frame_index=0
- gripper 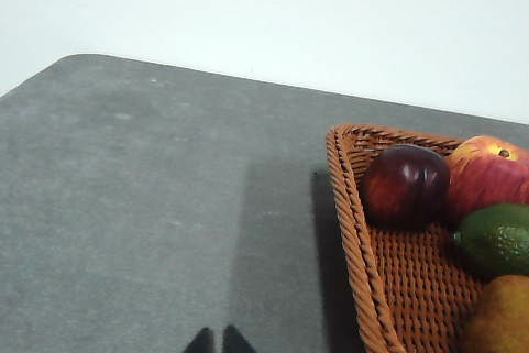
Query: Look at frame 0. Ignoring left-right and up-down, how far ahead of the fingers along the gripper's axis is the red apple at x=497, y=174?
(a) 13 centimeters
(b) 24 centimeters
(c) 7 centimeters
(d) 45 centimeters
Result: b
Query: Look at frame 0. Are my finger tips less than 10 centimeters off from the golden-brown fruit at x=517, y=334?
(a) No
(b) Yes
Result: a
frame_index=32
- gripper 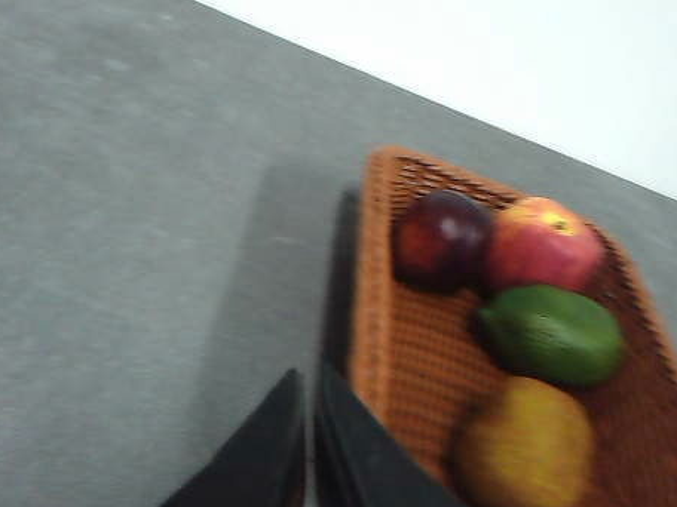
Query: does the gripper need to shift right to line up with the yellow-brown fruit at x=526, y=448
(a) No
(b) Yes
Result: b
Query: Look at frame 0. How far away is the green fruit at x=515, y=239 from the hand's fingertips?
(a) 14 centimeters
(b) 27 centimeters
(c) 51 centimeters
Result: b
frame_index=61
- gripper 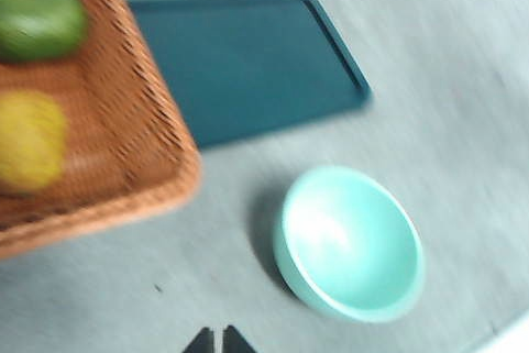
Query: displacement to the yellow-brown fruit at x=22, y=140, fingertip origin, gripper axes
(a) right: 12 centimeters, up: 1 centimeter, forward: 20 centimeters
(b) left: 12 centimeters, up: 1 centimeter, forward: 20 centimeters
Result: b
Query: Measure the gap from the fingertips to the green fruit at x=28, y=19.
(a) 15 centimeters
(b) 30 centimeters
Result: b
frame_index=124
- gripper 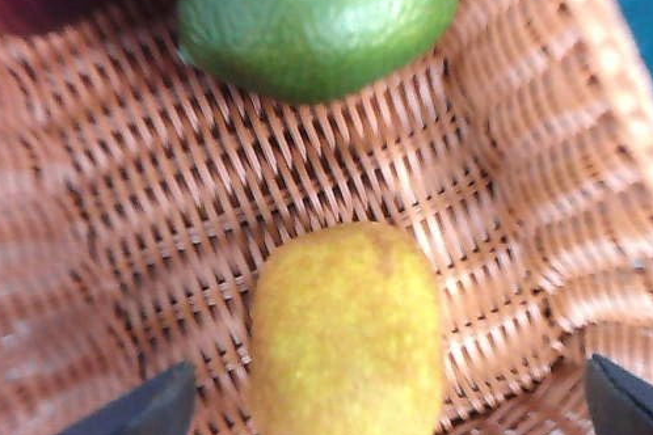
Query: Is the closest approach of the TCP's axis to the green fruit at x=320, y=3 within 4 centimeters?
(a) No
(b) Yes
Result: a
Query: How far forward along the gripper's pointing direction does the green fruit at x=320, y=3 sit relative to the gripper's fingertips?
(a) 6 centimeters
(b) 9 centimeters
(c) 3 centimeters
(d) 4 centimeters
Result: a
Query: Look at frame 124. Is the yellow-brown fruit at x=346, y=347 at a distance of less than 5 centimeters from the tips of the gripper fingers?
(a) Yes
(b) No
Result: a
